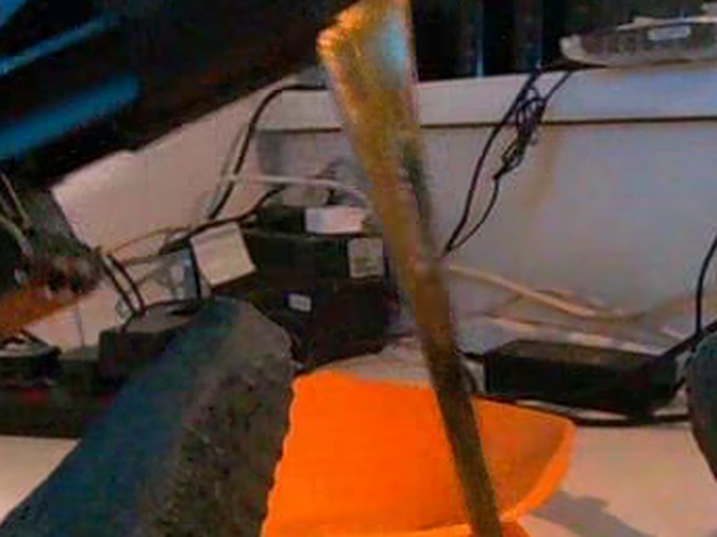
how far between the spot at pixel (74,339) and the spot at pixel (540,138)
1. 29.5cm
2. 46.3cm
2
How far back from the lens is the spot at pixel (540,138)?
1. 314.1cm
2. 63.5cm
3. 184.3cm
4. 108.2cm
2
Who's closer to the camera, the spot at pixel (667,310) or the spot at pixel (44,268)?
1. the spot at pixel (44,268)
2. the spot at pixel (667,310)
1
